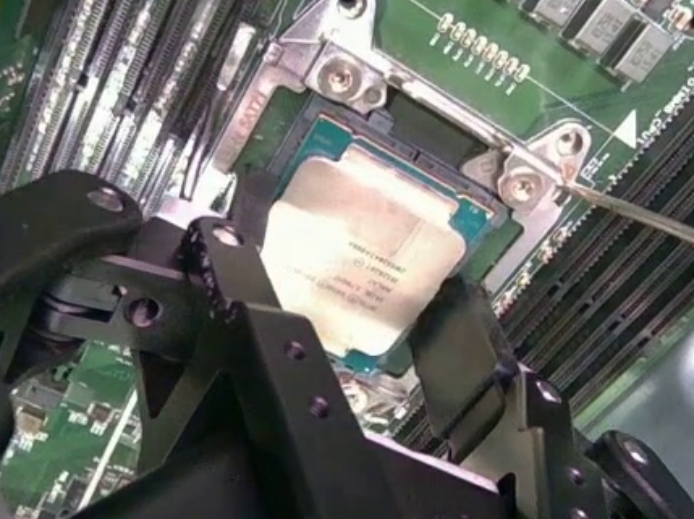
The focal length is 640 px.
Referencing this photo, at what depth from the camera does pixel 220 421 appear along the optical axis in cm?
9.0

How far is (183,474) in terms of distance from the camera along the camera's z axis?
6.9 centimetres

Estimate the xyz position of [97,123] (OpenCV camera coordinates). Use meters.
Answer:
(-0.053, -0.029, 0.135)

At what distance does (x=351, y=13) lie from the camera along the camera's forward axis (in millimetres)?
129

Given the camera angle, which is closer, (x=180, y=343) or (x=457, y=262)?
(x=180, y=343)

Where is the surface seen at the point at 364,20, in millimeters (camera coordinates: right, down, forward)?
(3, -47, 129)

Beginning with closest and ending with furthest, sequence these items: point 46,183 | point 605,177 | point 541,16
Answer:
point 46,183 → point 541,16 → point 605,177

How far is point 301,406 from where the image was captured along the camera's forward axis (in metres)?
0.076

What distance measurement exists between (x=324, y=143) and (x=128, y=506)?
0.296 ft

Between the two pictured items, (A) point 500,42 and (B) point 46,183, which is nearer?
(B) point 46,183

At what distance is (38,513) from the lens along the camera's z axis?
19.7 centimetres

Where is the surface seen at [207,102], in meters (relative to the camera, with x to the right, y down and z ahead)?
(-0.029, -0.033, 0.135)

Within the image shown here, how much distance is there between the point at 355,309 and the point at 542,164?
0.176ft

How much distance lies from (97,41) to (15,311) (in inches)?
2.67

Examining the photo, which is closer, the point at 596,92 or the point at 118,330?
the point at 118,330

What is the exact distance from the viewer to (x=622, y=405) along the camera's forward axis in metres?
0.181

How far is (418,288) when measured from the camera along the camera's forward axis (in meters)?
0.152

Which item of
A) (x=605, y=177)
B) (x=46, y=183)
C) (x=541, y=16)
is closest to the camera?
(x=46, y=183)

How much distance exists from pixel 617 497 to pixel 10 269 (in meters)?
0.100

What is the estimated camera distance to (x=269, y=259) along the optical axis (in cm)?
14.7

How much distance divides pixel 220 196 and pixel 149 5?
0.042 metres

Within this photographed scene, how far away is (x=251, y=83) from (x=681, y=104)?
0.093 m

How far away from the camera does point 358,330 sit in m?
0.157
